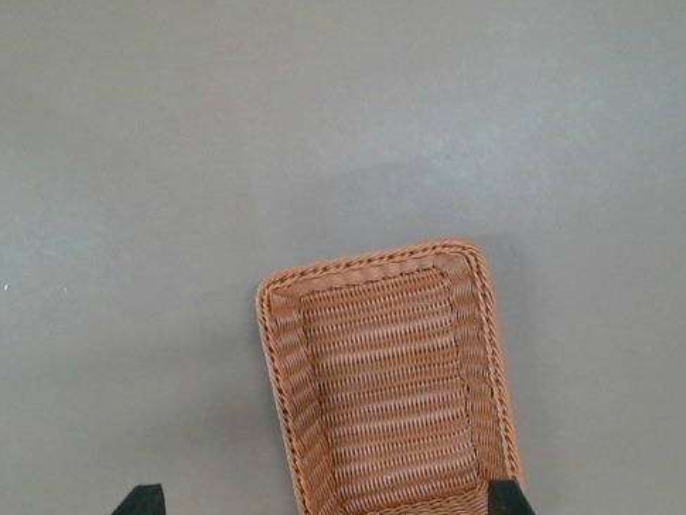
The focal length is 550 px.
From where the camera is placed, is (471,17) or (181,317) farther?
(181,317)

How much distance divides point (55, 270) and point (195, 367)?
0.648 ft

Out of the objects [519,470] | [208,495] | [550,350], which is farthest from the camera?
[208,495]

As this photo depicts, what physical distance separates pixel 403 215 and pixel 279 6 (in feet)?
0.862

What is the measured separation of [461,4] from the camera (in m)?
0.594

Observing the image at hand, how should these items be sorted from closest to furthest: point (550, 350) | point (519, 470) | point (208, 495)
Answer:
1. point (519, 470)
2. point (550, 350)
3. point (208, 495)

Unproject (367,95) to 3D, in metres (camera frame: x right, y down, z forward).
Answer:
(0.027, -0.176, 0.608)

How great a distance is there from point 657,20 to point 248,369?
589mm

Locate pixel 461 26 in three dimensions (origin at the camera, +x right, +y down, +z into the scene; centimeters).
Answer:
(12.8, -24.7, 59.5)

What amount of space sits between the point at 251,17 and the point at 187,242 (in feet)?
0.840

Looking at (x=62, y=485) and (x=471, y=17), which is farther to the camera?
(x=62, y=485)

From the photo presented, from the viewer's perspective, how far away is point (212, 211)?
63.0 centimetres

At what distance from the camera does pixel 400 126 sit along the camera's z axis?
1.993 ft

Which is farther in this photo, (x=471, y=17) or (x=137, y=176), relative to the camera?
(x=137, y=176)

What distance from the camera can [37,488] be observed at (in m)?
0.668

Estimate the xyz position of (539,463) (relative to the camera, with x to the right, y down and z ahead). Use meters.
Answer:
(0.231, 0.242, 0.619)

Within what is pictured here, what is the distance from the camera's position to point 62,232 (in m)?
0.645

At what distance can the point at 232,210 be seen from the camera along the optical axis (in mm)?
628

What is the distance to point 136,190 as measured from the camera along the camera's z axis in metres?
0.635

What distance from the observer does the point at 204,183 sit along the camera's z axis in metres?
0.628

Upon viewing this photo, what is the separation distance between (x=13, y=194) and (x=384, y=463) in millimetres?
531

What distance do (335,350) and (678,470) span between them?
426 millimetres

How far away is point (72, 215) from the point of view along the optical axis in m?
0.643
